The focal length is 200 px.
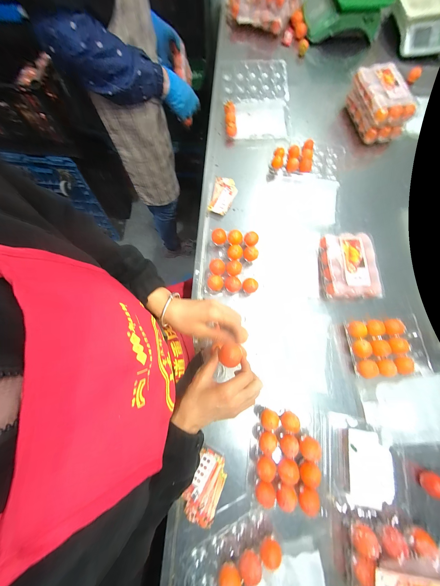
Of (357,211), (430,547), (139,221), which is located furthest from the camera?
(139,221)

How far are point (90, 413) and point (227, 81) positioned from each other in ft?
3.43

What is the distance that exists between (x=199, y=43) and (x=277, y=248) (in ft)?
3.51

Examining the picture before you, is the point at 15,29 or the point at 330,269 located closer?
the point at 330,269

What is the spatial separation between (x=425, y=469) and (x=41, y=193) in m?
0.89

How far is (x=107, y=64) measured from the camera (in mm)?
445

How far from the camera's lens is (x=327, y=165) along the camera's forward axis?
2.142 ft

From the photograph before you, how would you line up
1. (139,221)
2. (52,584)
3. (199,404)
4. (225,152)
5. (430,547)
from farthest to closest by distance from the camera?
1. (139,221)
2. (225,152)
3. (430,547)
4. (199,404)
5. (52,584)

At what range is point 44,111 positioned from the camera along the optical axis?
81.1cm

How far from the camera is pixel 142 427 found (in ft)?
0.68

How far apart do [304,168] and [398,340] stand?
1.877ft

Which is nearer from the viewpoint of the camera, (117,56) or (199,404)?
(199,404)

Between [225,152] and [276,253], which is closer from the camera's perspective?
[276,253]

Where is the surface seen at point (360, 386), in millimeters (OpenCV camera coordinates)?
(352, 234, 495)

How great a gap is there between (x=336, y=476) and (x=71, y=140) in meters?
1.54

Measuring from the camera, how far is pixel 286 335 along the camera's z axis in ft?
1.84

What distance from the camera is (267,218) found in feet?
2.05

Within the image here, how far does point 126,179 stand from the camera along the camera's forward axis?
132.7 centimetres

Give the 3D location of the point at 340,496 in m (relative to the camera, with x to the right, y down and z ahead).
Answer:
(0.256, 0.434, 0.423)

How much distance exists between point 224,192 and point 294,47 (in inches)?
31.94

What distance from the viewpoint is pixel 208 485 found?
17.18 inches

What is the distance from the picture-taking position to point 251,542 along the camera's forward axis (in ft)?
1.36

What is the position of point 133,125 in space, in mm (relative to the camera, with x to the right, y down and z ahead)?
(-270, -522, 619)
